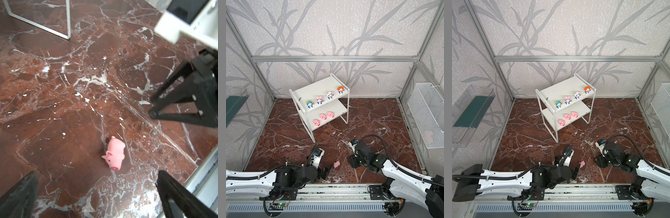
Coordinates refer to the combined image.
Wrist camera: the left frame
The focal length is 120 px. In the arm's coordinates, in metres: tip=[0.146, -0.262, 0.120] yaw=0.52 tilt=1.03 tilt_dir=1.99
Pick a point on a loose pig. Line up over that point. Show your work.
Loose pig: pixel (114, 155)
Spot straight below the gripper: (84, 184)
Error right in the picture ≈ 0.041 m
Error up in the picture ≈ 0.036 m
Picture right, in the arm's axes = (cos(yaw), sin(yaw)) = (cos(0.52), sin(0.52)) = (0.868, 0.497)
Picture up, in the arm's axes = (-sin(yaw), cos(yaw)) = (-0.497, 0.868)
Move = error right × picture right + error up × picture up = 0.041 × (0.868, 0.497) + 0.036 × (-0.497, 0.868) = (0.018, 0.052) m
Target = tip + move = (0.146, -0.262) + (0.018, 0.052) = (0.164, -0.210) m
Length of the move = √(0.018² + 0.052²) = 0.055 m
Lined up before the move (within 0.02 m)? 0.055 ≥ 0.02, so no
